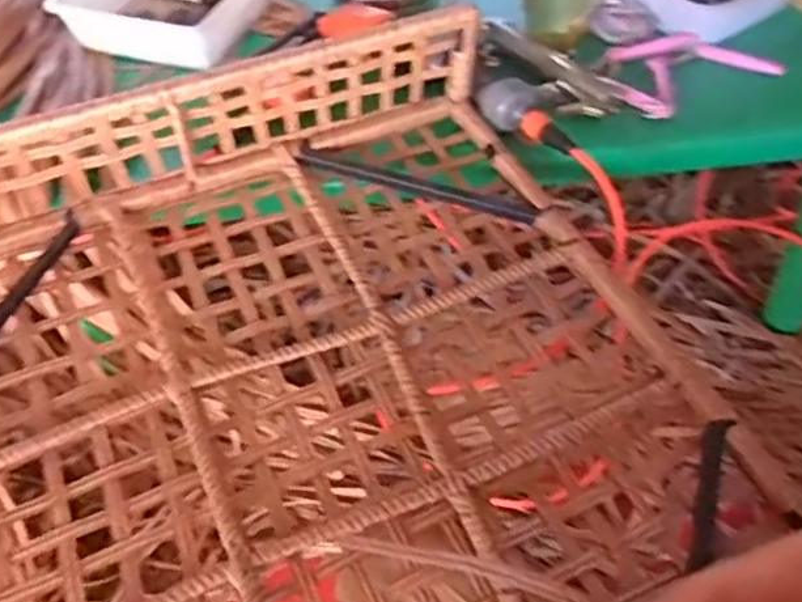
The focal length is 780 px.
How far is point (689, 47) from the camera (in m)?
0.884
